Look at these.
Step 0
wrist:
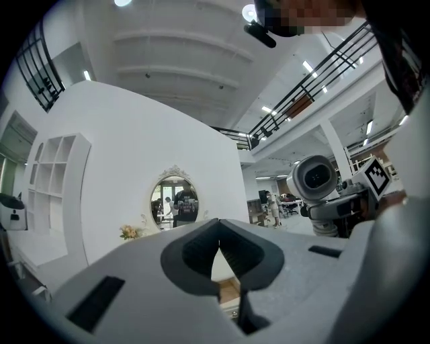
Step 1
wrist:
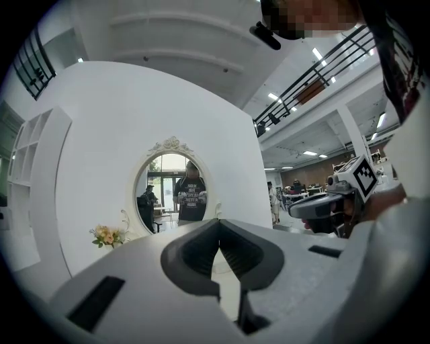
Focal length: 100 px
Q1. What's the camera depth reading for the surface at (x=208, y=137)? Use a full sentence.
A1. The surface at (x=208, y=137) is at a depth of 750 mm.

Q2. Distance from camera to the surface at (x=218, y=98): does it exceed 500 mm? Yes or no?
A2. Yes

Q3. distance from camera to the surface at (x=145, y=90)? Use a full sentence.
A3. From the viewpoint of this photo, the surface at (x=145, y=90) is 637 mm away.

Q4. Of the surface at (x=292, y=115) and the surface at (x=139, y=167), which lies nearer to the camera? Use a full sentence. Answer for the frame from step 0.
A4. In the depth comparison of the surface at (x=292, y=115) and the surface at (x=139, y=167), the closer one is the surface at (x=139, y=167).

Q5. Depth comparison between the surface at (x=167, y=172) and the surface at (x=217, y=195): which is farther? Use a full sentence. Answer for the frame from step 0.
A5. Between the surface at (x=167, y=172) and the surface at (x=217, y=195), the one lying at greater depth is the surface at (x=217, y=195).

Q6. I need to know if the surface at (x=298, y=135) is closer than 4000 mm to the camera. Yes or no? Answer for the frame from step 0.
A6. Yes

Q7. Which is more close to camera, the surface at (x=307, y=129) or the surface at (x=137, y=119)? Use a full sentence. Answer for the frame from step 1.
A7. Of the surface at (x=307, y=129) and the surface at (x=137, y=119), nearest the camera position is the surface at (x=137, y=119).

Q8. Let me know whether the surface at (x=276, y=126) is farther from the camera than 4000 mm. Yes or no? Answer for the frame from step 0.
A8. No

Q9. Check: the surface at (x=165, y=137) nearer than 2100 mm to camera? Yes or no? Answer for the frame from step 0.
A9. Yes

